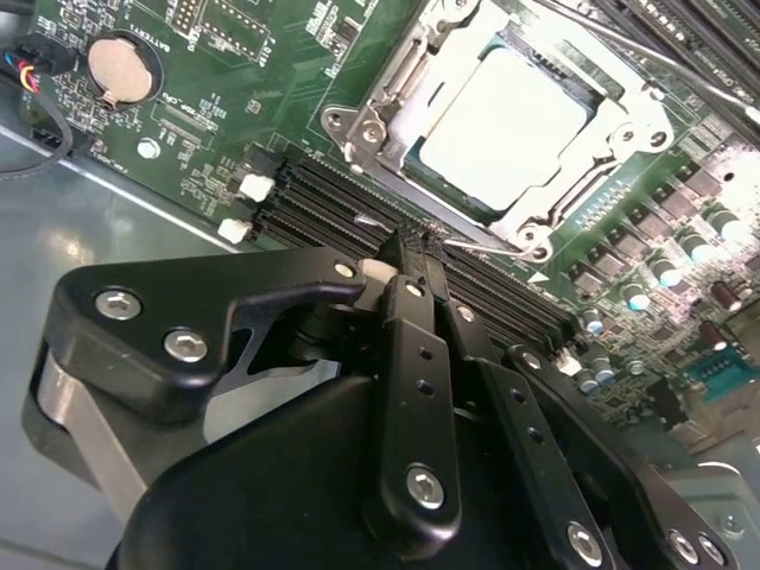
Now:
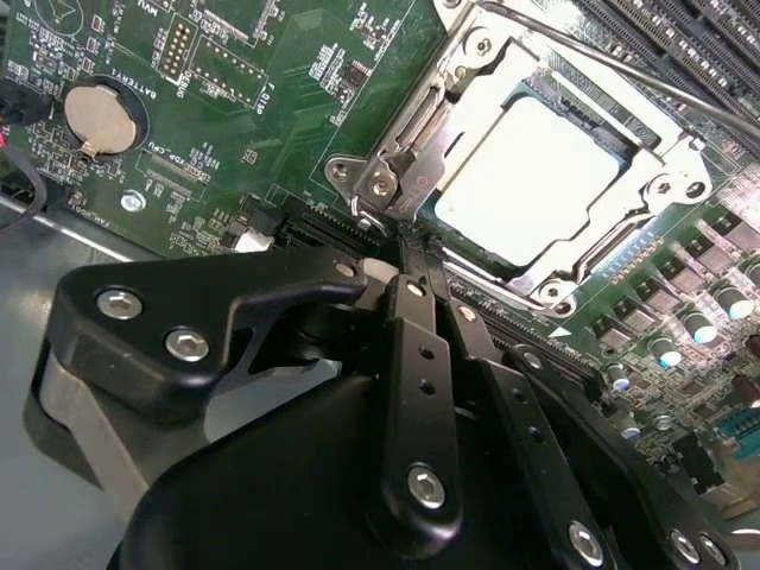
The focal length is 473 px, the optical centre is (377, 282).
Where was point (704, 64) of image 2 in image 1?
[663, 19]
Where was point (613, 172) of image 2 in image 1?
[581, 121]
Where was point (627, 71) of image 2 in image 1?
[593, 27]
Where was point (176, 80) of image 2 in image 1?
[187, 34]
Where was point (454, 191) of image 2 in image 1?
[436, 137]
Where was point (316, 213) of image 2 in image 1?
[313, 160]
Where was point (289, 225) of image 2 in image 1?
[288, 167]
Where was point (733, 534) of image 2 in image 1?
[698, 466]
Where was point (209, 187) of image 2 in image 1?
[217, 135]
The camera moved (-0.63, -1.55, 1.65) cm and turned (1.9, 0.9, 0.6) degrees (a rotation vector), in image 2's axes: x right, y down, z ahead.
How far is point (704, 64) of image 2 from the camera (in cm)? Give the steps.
Same point in image 1: (663, 19)
Lens distortion: small
With the camera's turn undone = (663, 19) rotated by (-1.9, -0.9, -0.6) degrees = (645, 39)
Parallax in x = 645 - 704 = -59 px
Pixels from centre = 645 - 377 = 268 px
Depth = (focal length × move right - pixels from centre × move ahead) / parallax = (473 × (-0.63) - 268 × 1.65) / (-59) = (-297.99 - 442.2) / (-59) = -740.19 / (-59) = 12.5 cm
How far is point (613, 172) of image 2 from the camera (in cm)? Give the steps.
Same point in image 1: (581, 121)
Lens distortion: small
With the camera's turn undone = (581, 121) rotated by (-1.9, -0.9, -0.6) degrees = (569, 137)
Parallax in x = 569 - 613 = -44 px
Pixels from centre = 569 - 377 = 192 px
Depth = (focal length × move right - pixels from centre × move ahead) / parallax = (473 × (-0.63) - 192 × 1.65) / (-44) = (-297.99 - 316.8) / (-44) = -614.79 / (-44) = 14.0 cm
